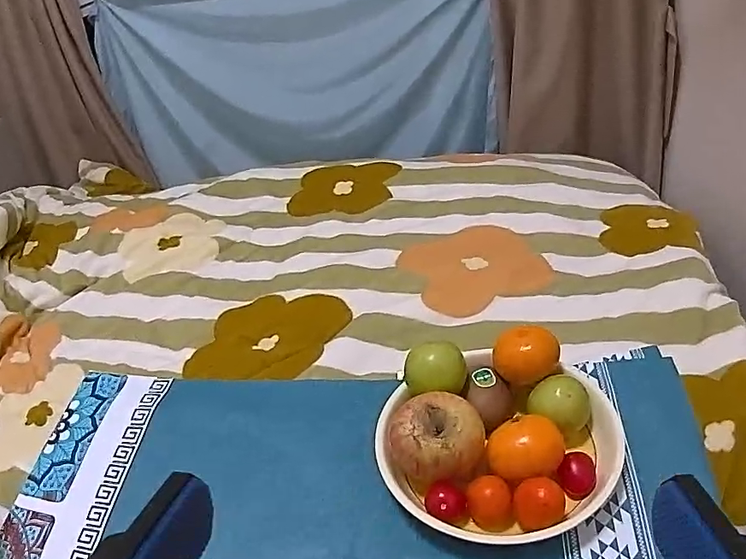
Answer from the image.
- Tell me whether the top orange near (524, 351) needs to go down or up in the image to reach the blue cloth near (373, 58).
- Up
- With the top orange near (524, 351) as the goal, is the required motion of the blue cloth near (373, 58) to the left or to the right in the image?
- Right
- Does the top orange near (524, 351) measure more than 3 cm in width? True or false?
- True
